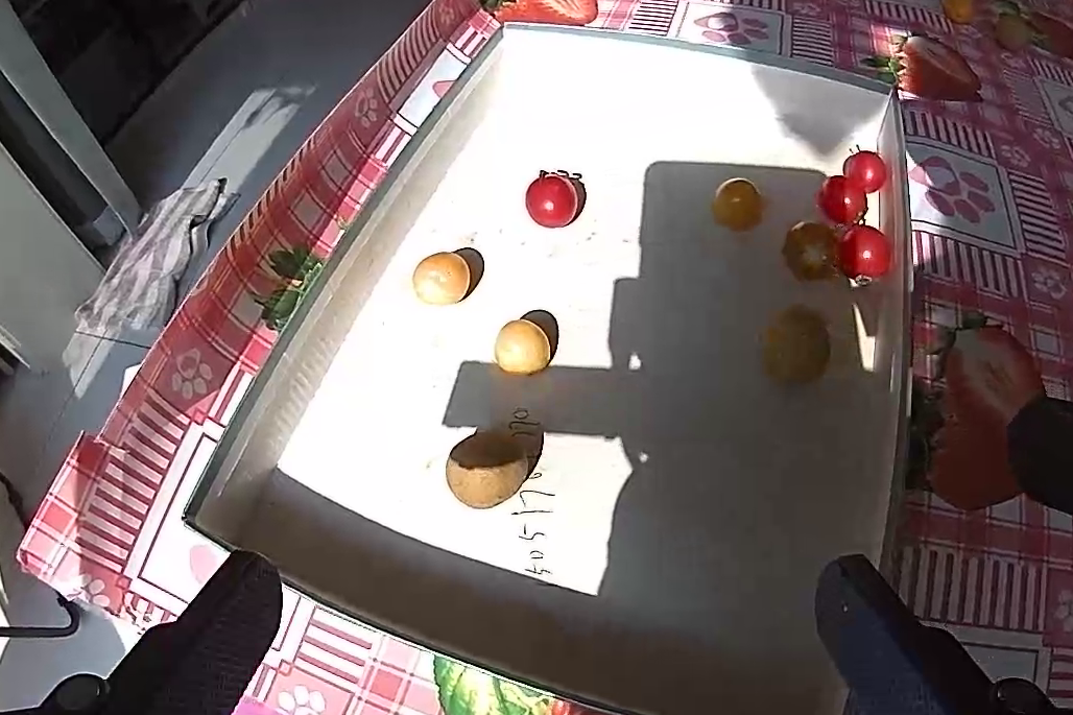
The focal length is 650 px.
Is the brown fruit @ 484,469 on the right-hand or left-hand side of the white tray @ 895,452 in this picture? left
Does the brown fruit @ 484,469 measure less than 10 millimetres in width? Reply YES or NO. NO
